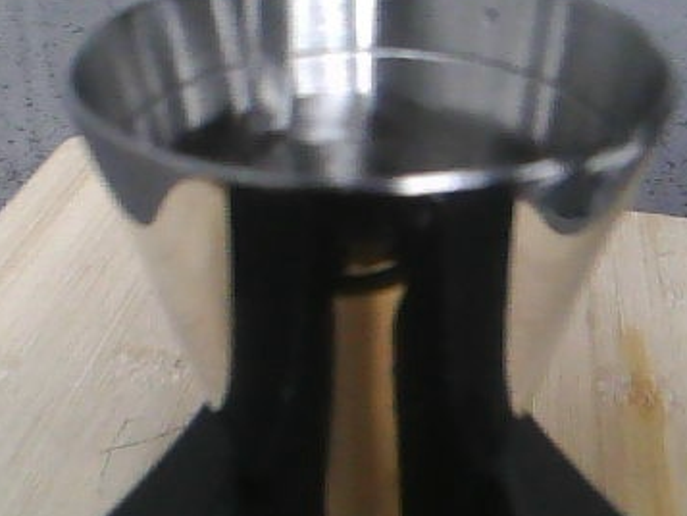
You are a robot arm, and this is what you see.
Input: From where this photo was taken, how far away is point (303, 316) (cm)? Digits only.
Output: 6.5
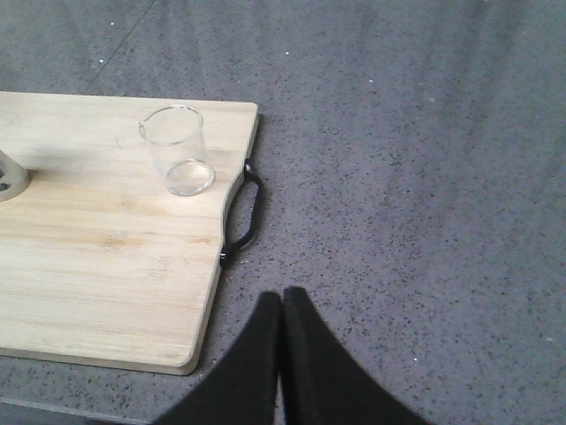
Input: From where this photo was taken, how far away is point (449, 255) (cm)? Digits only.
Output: 33.8
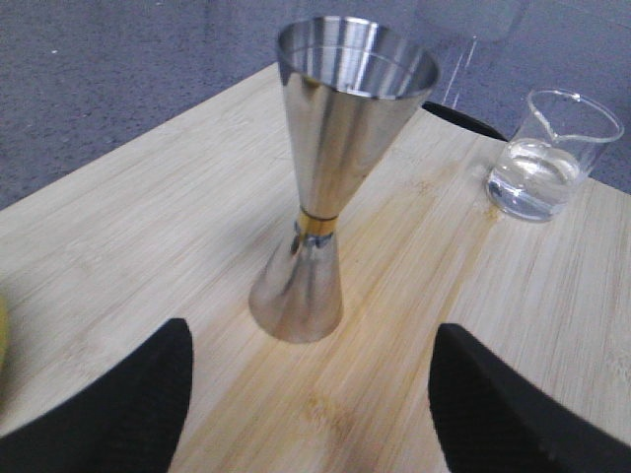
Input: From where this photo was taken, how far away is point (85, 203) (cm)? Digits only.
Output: 23.3
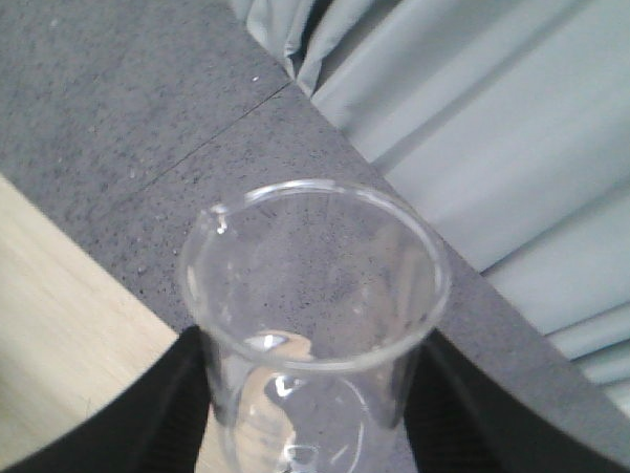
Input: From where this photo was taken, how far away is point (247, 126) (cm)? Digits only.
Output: 51.3
